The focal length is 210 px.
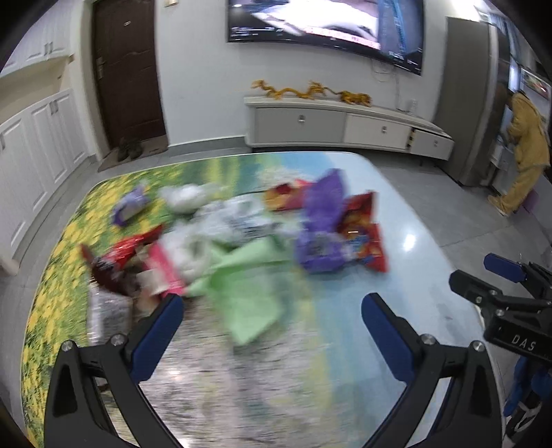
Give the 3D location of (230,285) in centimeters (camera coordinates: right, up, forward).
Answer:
(-3.3, -4.1, 15.7)

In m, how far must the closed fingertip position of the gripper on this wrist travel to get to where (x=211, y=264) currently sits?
0.07

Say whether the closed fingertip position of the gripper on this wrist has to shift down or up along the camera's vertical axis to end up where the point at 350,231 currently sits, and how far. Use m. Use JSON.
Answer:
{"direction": "up", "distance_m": 0.036}

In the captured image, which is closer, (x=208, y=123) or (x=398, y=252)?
(x=398, y=252)

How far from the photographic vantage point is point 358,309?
172 mm

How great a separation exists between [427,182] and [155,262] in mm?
1799

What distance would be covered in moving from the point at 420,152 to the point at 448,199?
0.46 metres

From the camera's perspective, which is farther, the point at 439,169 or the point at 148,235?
the point at 439,169

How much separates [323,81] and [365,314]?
1.62 meters

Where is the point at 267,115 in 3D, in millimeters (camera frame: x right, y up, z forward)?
(-30, 685, 1108)

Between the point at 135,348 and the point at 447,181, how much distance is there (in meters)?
2.15

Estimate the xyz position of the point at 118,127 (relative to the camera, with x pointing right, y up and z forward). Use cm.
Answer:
(-167.5, 113.9, 163.6)

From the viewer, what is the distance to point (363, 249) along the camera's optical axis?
7.67 inches

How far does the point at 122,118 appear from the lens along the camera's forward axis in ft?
5.17

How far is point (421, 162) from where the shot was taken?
157.4cm

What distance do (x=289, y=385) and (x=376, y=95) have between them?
6.194 feet

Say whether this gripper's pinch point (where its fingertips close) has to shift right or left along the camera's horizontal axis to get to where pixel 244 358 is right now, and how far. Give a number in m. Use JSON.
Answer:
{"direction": "left", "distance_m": 0.022}

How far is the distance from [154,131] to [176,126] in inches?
28.99

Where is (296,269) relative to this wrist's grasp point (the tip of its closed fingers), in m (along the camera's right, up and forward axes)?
(0.023, -0.002, 0.074)

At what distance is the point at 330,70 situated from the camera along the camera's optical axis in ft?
3.78

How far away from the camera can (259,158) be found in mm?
367

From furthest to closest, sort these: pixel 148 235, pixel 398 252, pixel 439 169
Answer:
pixel 439 169 > pixel 398 252 > pixel 148 235

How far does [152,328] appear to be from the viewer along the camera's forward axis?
72 mm

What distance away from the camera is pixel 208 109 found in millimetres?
1278

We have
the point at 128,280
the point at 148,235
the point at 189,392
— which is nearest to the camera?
the point at 189,392

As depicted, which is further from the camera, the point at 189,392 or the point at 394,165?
the point at 394,165

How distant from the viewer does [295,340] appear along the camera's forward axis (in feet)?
0.51
